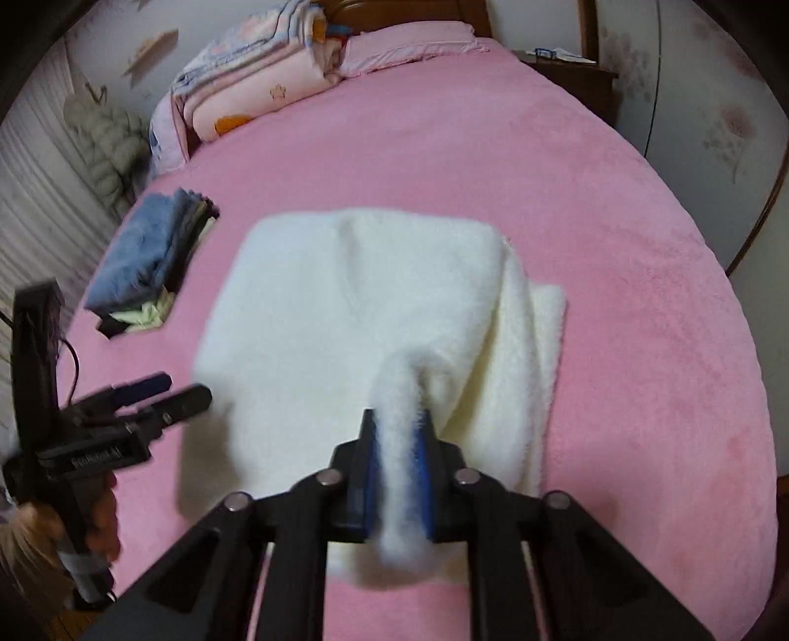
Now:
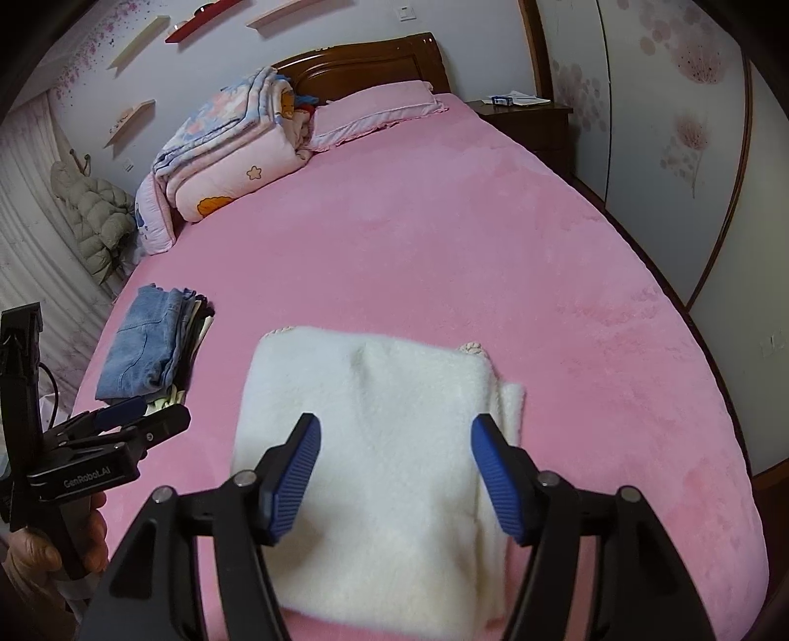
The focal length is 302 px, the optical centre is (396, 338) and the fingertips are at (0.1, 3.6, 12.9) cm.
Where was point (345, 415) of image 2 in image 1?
[330, 286]
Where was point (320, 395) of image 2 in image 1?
[306, 270]
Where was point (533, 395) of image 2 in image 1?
[576, 302]
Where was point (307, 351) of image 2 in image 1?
[297, 229]
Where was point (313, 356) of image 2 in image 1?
[303, 233]
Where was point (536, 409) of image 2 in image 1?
[580, 318]
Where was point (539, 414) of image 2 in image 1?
[584, 324]
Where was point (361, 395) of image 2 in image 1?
[348, 264]
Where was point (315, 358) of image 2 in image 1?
[304, 235]
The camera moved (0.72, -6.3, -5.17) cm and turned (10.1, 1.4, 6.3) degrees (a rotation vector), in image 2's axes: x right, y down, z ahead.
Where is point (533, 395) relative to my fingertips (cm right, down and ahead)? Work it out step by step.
In image 1: (576, 302)
Lens distortion: too large to triangulate
Depth by eye ~ 28.2 cm
Right of the camera ~ 14.0 cm
Down from the camera ~ 5.8 cm
Offset = (right, down, depth) - fingertips = (14.0, 5.8, 28.2) - (0.1, 3.6, 12.9) = (13.9, 2.2, 15.3) cm
Would closing now pinch that exact spot? no
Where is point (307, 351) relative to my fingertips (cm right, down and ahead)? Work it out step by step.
In image 1: (297, 229)
Lens distortion: too large to triangulate
Depth by eye ~ 36.8 cm
Right of the camera ~ -11.2 cm
Down from the camera ~ 1.6 cm
Offset = (right, down, depth) - fingertips = (-11.2, 1.6, 36.8) - (0.1, 3.6, 12.9) = (-11.3, -2.0, 23.9) cm
Would closing now pinch that exact spot? no
